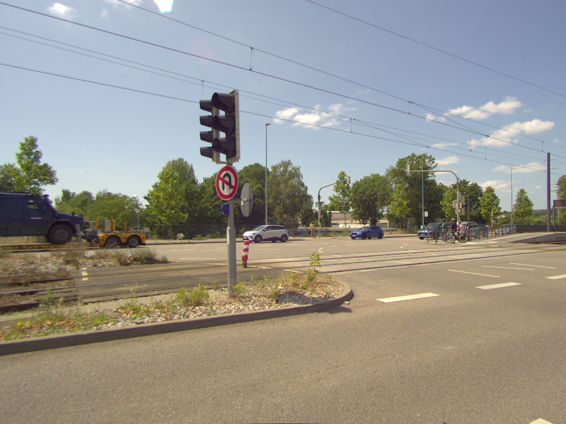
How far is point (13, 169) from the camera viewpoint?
87.8 ft

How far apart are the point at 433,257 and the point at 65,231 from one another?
2014 centimetres

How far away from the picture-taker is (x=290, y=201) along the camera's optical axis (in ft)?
226

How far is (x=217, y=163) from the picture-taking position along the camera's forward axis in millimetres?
6132

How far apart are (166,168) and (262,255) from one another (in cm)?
2358

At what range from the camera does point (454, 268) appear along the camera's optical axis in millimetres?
9975

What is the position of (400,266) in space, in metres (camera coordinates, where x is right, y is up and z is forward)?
(3.52, -1.57, 10.40)

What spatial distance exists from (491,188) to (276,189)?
42.4m

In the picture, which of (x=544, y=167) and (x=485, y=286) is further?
(x=544, y=167)

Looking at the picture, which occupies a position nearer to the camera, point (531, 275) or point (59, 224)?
point (531, 275)

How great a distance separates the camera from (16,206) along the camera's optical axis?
19472 mm

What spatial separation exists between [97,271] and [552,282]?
441 inches

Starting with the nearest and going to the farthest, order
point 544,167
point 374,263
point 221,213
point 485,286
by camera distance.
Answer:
point 485,286, point 374,263, point 544,167, point 221,213

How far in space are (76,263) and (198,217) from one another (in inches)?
1949

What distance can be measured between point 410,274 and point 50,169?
28.9m

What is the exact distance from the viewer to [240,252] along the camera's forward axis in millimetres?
10792

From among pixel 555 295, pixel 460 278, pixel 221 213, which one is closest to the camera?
pixel 555 295

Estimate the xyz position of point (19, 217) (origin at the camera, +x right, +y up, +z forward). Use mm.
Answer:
(-14574, -295, 19498)

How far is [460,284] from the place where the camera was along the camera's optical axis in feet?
24.8

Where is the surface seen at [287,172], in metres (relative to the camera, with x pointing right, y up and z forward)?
(1.02, 7.93, 72.77)

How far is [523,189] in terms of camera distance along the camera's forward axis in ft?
242

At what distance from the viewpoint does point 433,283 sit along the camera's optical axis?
7.61 meters

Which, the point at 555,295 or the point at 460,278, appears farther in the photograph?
the point at 460,278
